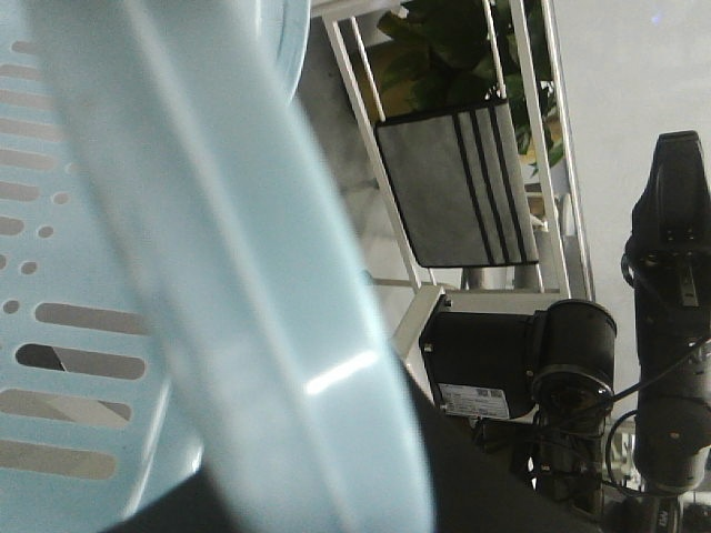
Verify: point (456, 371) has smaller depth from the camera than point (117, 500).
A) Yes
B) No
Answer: B
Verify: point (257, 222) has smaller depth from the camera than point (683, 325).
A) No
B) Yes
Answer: B
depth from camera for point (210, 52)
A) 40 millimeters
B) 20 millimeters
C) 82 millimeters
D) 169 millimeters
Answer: C
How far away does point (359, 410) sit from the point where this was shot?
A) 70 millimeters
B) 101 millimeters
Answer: A
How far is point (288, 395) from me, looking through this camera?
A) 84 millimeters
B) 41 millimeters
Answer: A
